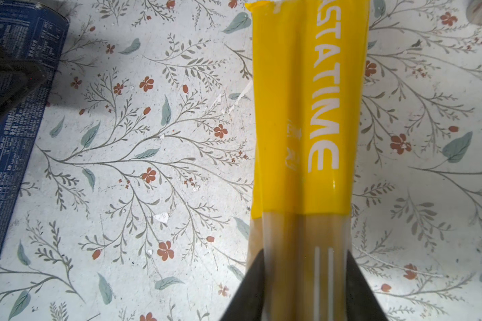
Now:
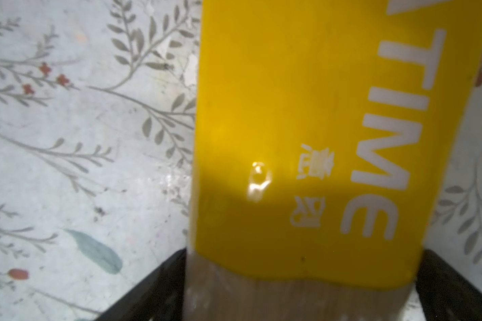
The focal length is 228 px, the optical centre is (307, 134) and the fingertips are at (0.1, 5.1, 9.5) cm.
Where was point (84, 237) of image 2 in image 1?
[240, 221]
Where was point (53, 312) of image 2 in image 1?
[219, 260]
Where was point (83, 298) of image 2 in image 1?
[233, 253]
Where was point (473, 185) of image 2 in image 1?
[409, 197]
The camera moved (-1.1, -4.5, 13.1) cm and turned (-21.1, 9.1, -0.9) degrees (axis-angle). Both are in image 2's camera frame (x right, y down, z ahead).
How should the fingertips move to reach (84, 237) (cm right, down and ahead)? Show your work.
In image 1: (240, 221)
Lens distortion: small
With the camera's turn undone = (240, 221) rotated by (21.1, -9.1, 0.9) degrees = (204, 134)
Disparity in x = 204 − 84 = 120 px
Pixels from centre = 204 − 307 = -103 px
Depth = (focal length × move right − pixels from centre × move ahead) / disparity = (228 × (-1.1) − (-103) × 13.1) / 120 = (-250.8 − (-1349.3)) / 120 = 1098.5 / 120 = 9.2 cm
Right of the camera ≈ -9.0 cm
Down from the camera ≈ 3.9 cm
From the fingertips = (right, down, depth) − fingertips = (-9.0, 3.9, 9.2) − (0.1, 5.1, 9.5) = (-9.1, -1.2, -0.3) cm
Is that point where the fingertips would close? no
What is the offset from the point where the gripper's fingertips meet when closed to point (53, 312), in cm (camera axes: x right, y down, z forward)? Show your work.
In image 1: (219, 260)
Lens distortion: small
With the camera's turn undone = (219, 260) rotated by (21.1, -9.1, 0.9) degrees = (187, 169)
Disparity in y = 169 − 312 = -143 px
Pixels from centre = 169 − 134 = 35 px
Depth = (focal length × move down − pixels from centre × move ahead) / disparity = (228 × (-4.5) − 35 × 13.1) / (-143) = (-1026 − 458.5) / (-143) = -1484.5 / (-143) = 10.4 cm
Right of the camera ≈ -11.6 cm
Down from the camera ≈ 7.6 cm
From the fingertips = (right, down, depth) − fingertips = (-11.6, 7.6, 10.4) − (0.1, 5.1, 9.5) = (-11.7, 2.5, 0.9) cm
Is that point where the fingertips would close? no
